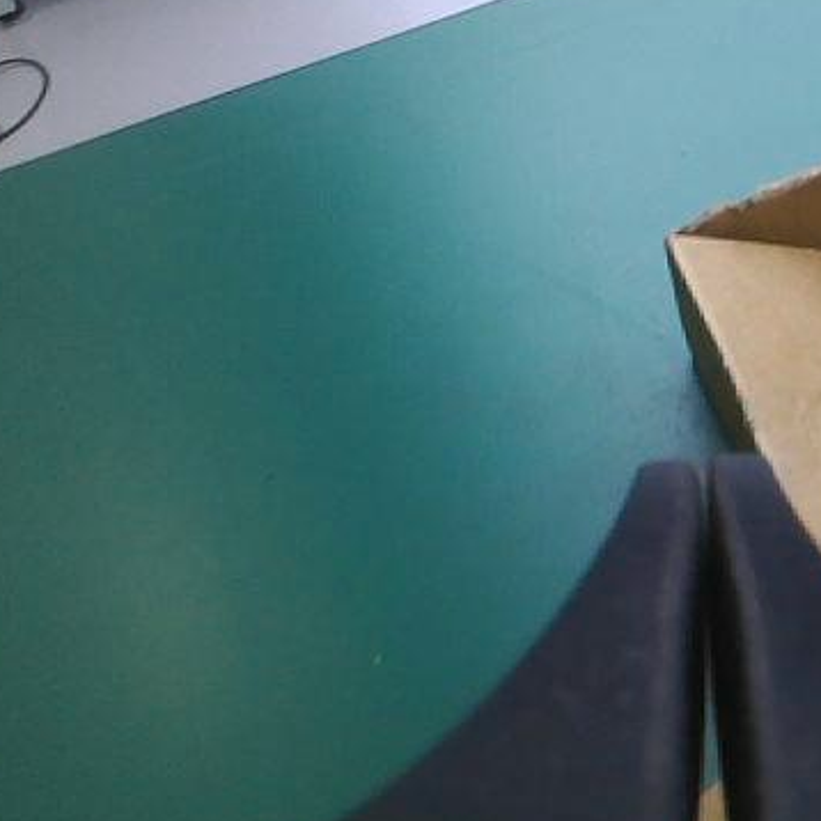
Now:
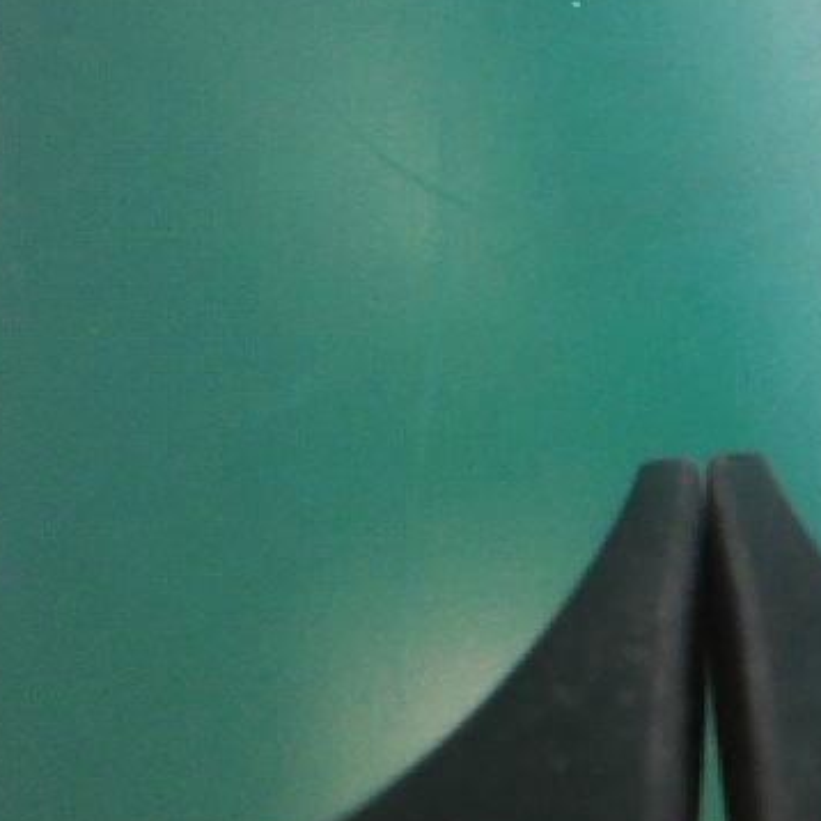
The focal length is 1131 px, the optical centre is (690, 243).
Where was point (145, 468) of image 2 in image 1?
out of view
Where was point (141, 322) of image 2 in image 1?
out of view
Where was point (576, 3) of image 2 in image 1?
[377, 657]
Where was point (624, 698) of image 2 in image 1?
on the gripper
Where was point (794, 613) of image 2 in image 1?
on the gripper
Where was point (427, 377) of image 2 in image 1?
out of view
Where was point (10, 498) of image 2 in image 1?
out of view
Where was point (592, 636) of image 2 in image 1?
on the gripper
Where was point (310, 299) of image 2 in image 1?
out of view
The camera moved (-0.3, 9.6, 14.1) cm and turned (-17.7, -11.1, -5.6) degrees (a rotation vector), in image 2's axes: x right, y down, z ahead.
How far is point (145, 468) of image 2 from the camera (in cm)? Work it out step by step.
Same point in image 1: out of view, so can't triangulate
Depth by eye ≈ 39.1 cm
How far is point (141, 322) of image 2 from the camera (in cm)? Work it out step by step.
Same point in image 1: out of view, so can't triangulate
Depth by eye ≈ 41.0 cm
